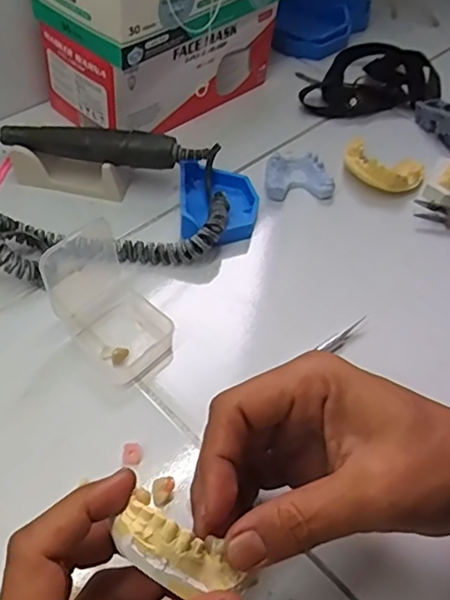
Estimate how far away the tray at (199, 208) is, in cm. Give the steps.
Edge pixels: (219, 169), (220, 245)
Real span ≈ 6.2 cm
Span in pixels = √((220 − 219)² + (245 − 169)²) = 76 px
Focal length ≈ 570 px
Distance from the camera = focal length × real span / span in pixels = 570 × 6.2 / 76 = 46.5 cm
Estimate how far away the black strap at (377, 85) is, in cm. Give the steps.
Edge pixels: (298, 99), (438, 73)
Real span ≈ 15.0 cm
Span in pixels = √((438 − 298)² + (99 − 73)²) = 142 px
Distance from the camera = focal length × real span / span in pixels = 570 × 15.0 / 142 = 60.2 cm
